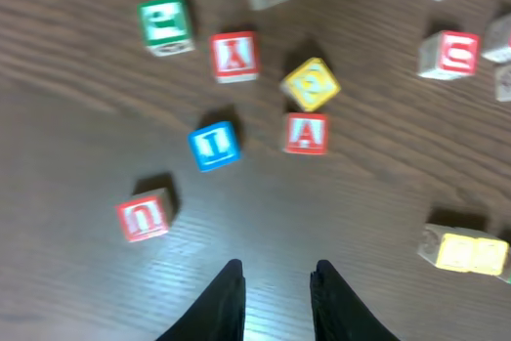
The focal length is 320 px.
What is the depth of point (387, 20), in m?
0.266
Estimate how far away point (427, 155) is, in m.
0.283
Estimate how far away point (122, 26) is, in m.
0.246
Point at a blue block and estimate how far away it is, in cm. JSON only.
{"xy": [213, 147], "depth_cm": 23.3}
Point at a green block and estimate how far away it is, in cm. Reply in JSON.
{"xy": [167, 23], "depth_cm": 22.0}
